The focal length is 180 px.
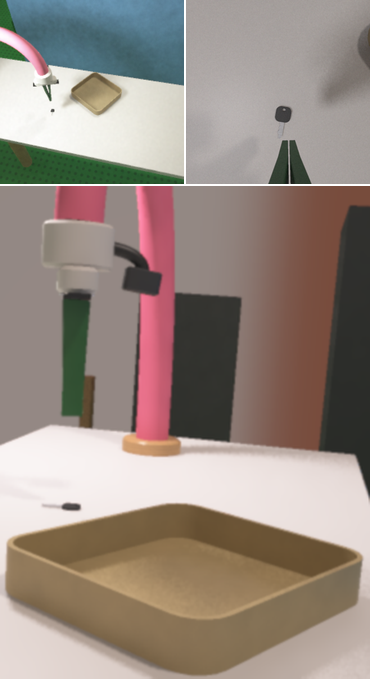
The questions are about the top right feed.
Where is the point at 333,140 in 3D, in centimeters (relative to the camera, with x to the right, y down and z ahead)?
(7.2, 6.3, 23.6)

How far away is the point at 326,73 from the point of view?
0.225 meters

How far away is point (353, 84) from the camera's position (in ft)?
0.740

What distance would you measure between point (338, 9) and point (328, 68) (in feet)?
0.234

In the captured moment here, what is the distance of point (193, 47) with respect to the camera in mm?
227

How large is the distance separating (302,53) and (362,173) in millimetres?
177

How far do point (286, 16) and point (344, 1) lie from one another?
71 mm

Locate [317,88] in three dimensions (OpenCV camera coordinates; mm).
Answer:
(49, -5, 228)

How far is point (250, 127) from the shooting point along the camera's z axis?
23.7 cm

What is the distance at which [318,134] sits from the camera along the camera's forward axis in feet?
0.772

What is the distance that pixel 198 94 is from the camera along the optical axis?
234mm

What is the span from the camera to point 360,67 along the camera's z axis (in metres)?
0.223

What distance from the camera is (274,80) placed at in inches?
8.99

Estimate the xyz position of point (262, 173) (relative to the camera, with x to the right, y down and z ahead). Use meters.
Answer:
(-0.020, 0.108, 0.245)

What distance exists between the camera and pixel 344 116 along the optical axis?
0.759ft
